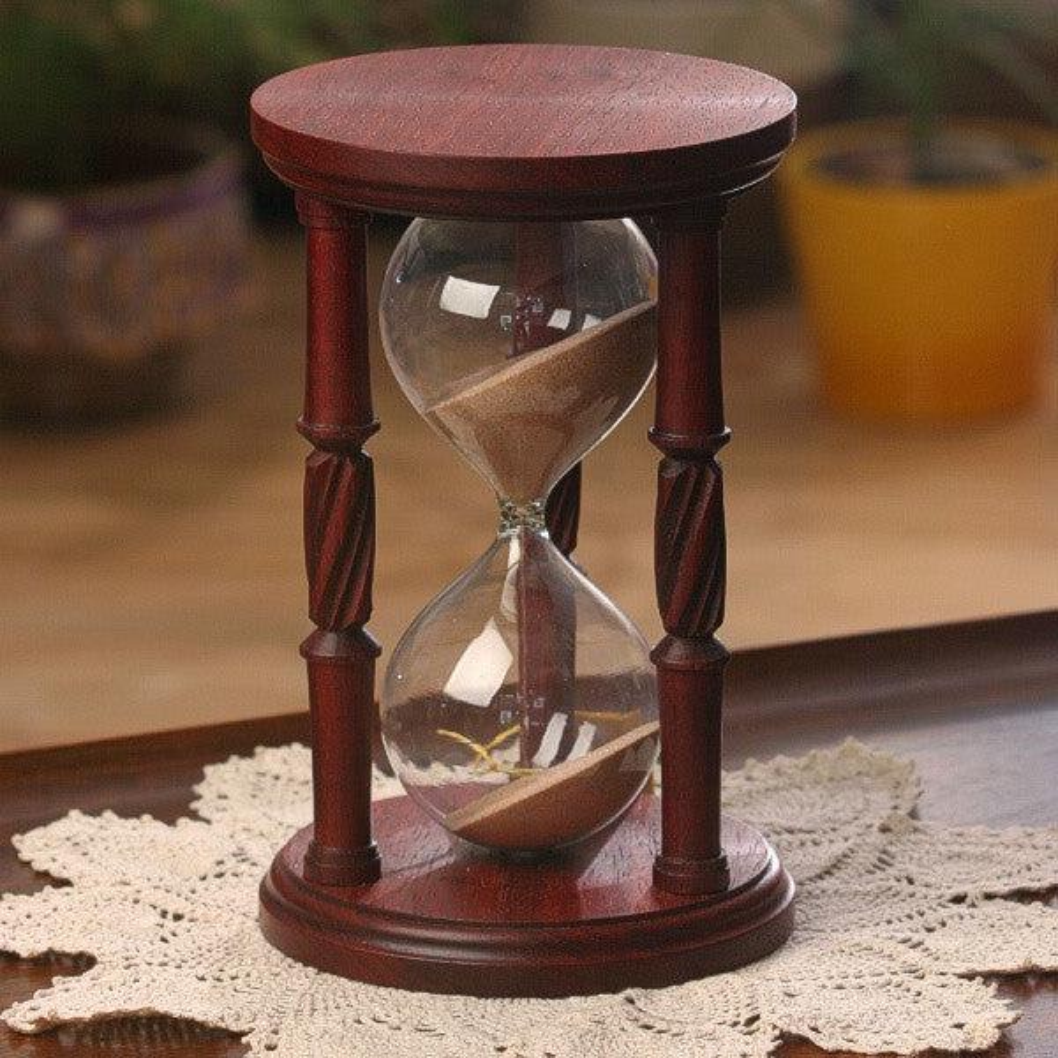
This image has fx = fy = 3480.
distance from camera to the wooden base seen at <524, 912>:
35.6 in
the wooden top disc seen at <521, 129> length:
5.2 in
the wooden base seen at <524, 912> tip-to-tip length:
5.4 in
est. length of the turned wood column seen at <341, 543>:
6.9 in
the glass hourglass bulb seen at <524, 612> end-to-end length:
6.5 in
